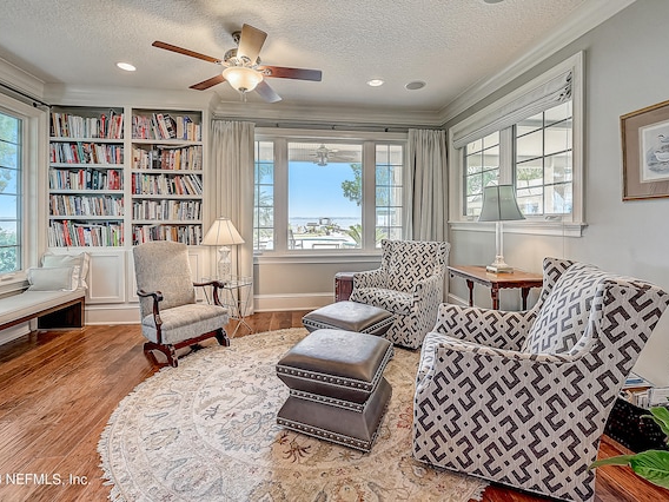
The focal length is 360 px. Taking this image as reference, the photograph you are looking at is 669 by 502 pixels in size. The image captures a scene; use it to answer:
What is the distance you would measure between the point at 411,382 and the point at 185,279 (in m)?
2.28

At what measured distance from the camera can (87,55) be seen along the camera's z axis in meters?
3.28

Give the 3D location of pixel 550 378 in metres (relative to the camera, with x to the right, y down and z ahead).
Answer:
(0.87, 0.52, 1.45)

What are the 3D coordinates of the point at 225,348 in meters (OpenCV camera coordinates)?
(-1.00, 0.89, 3.32)

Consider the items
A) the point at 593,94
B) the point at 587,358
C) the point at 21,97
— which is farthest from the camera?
the point at 21,97

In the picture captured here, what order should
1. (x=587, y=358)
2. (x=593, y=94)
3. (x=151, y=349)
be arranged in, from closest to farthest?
(x=587, y=358)
(x=593, y=94)
(x=151, y=349)

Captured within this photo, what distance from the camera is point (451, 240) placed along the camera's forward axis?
478cm

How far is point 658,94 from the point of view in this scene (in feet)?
6.71

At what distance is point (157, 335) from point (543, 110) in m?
3.68

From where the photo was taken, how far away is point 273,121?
15.2 feet

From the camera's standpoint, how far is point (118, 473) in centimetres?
167

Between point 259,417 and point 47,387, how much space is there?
5.38ft

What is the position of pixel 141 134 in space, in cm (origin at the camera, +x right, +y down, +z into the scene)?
(-224, -135, 420)

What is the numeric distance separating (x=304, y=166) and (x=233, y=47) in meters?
1.88

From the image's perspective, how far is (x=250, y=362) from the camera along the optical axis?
2.98m

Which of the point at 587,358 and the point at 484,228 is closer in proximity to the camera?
the point at 587,358

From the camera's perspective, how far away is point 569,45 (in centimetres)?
273

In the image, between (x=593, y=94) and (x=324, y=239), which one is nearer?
(x=593, y=94)

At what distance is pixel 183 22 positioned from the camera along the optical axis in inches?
106

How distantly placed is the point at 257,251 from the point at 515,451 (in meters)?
3.78

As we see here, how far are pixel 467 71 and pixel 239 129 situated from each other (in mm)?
2660

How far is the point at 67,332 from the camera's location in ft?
12.6

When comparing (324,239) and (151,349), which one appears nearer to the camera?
(151,349)
